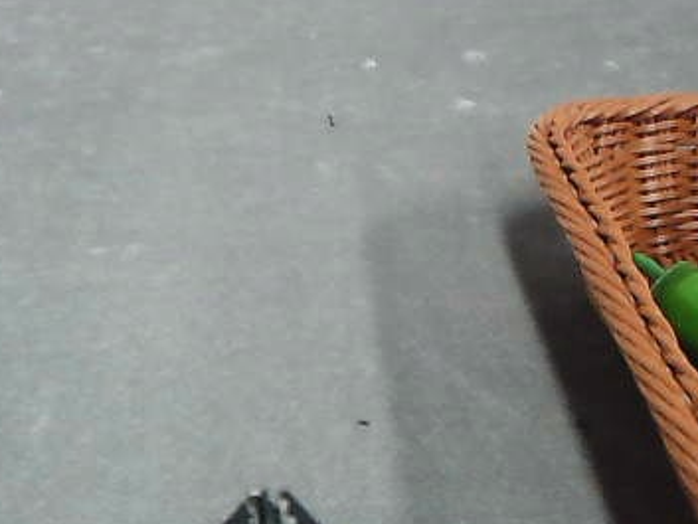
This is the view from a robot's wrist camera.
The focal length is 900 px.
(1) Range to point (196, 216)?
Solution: 0.427 m
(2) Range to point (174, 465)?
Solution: 0.290 m
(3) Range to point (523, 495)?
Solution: 0.281 m
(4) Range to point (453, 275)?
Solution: 0.383 m
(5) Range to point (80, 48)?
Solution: 0.619 m
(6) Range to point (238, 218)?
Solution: 0.424 m
